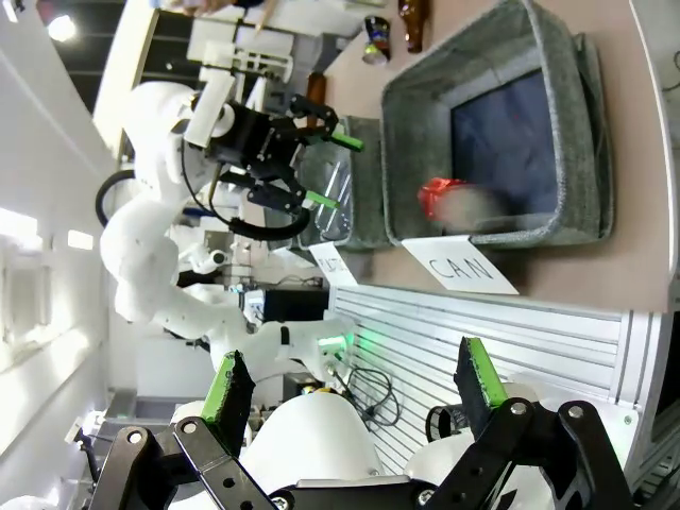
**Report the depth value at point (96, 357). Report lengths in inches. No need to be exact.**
186 inches

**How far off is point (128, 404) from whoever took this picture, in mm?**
5173 millimetres

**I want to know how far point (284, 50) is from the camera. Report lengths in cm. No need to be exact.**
474 centimetres

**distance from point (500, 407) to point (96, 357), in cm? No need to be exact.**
600 centimetres

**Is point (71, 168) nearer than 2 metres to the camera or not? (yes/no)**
no

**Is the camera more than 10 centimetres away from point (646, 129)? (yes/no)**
yes

